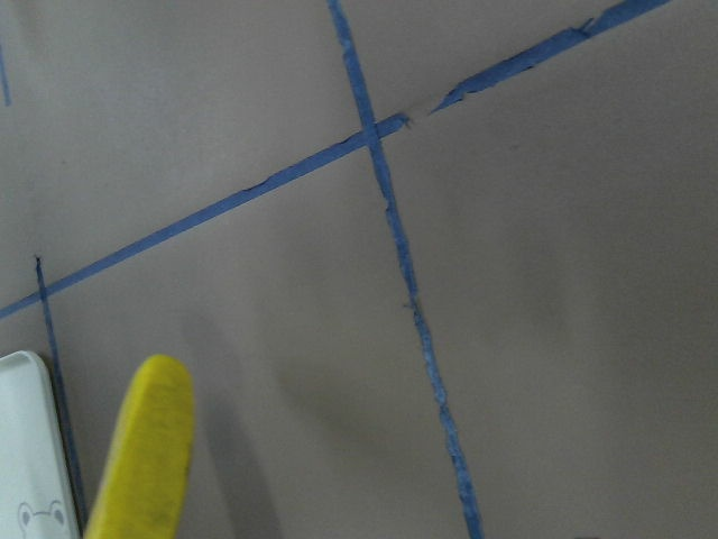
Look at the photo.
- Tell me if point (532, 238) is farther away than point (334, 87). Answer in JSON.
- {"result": false}
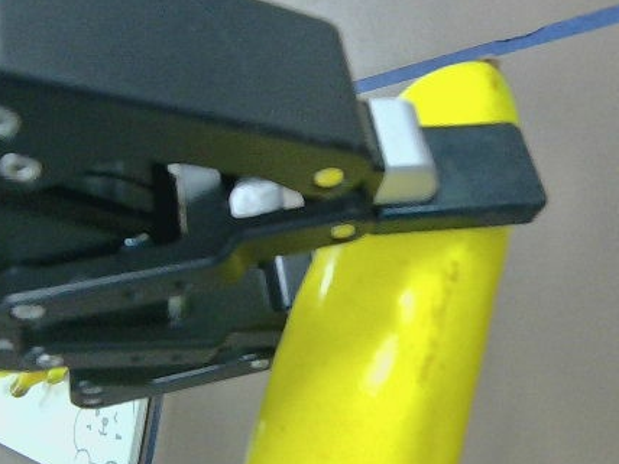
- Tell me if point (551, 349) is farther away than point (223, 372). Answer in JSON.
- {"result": true}
